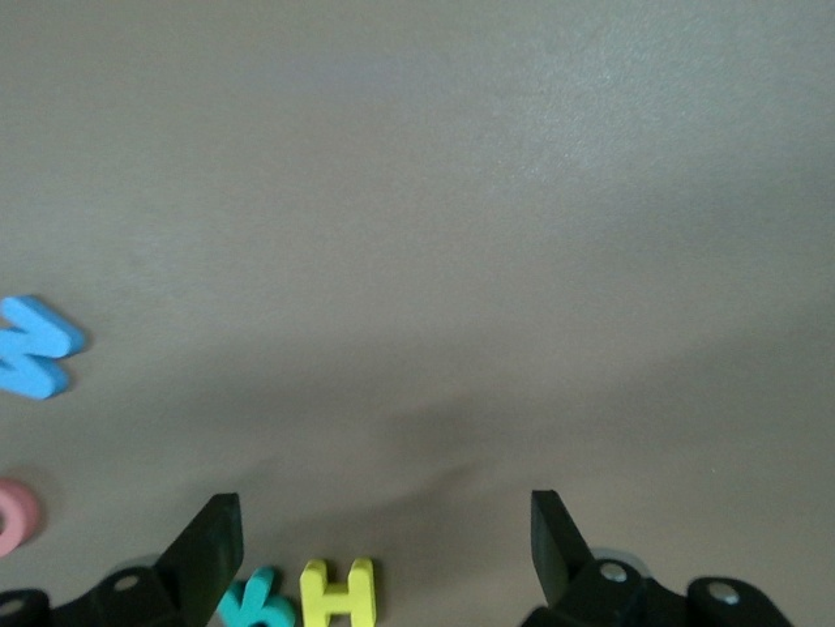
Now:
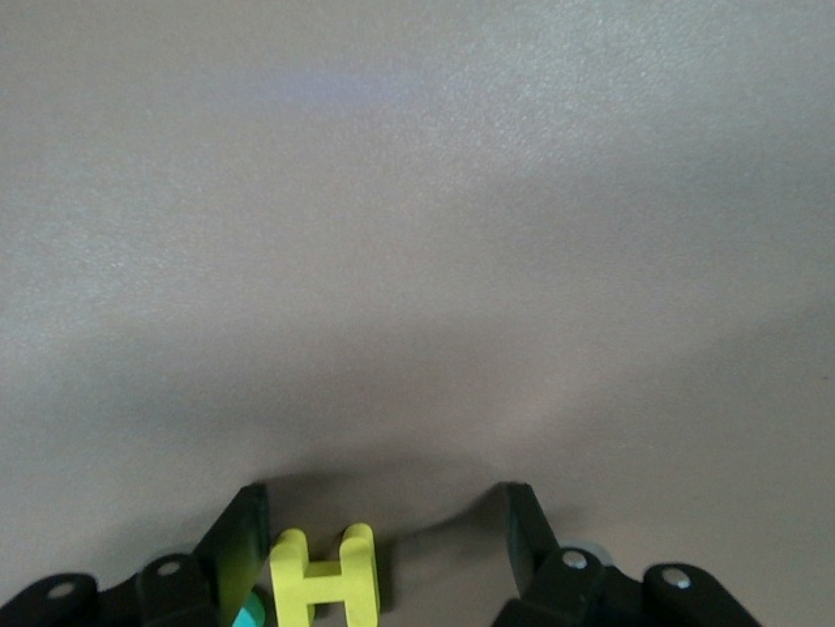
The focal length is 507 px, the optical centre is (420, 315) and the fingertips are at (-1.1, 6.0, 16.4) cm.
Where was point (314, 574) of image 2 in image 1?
[330, 591]
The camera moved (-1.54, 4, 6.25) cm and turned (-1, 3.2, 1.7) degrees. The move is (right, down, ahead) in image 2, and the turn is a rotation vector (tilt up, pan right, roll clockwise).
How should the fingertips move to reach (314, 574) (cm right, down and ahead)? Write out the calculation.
Match in image 1: (330, 591)
Lens distortion: small, but the point shifts too little to triangulate reliably
Estimated depth ≈ 14.7 cm
Right of the camera = (x − centre x) × depth ÷ focal length = (314 − 420) × 14.7 ÷ 507 = -3.1 cm
Down from the camera = (y − centre y) × depth ÷ focal length = (574 − 315) × 14.7 ÷ 507 = 7.5 cm
Offset = (right, down, depth) − fingertips = (-3.1, 7.5, 14.7) − (-1.1, 6.0, 16.4) = (-2.0, 1.5, -1.7) cm
Is that point where the fingertips would close? maybe
